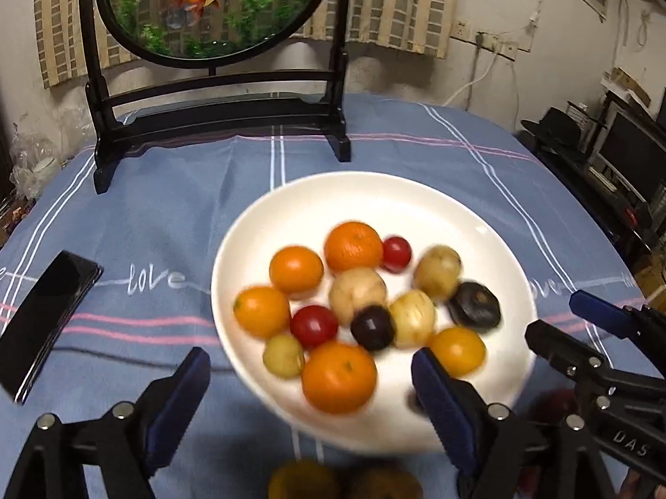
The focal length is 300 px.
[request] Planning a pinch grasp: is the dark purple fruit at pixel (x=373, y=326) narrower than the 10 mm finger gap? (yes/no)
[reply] no
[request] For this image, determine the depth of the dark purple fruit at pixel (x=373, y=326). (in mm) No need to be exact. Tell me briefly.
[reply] The depth of the dark purple fruit at pixel (x=373, y=326) is 163 mm.
